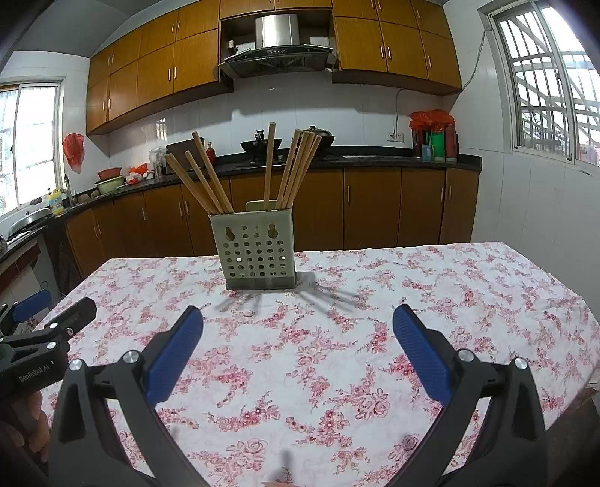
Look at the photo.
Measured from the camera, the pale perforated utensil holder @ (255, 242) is 370 millimetres away.
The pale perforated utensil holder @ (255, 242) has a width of 130 millimetres.
